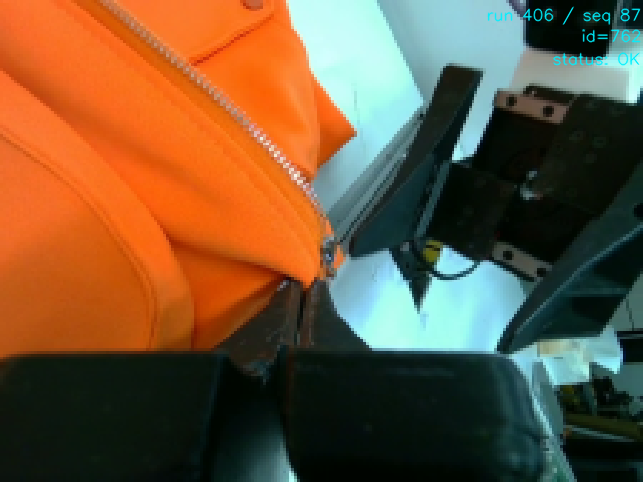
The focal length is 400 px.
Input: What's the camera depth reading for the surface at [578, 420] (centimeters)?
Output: 315.7cm.
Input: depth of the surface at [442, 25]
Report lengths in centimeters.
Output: 62.3cm.
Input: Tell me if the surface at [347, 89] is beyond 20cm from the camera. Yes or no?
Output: Yes.
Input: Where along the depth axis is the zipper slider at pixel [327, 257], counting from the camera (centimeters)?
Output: 14.2cm.
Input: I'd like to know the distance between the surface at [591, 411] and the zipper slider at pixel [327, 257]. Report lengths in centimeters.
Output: 425.8cm.
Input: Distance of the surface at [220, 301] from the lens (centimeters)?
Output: 14.5cm.
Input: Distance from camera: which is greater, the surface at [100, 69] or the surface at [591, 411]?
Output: The surface at [591, 411].
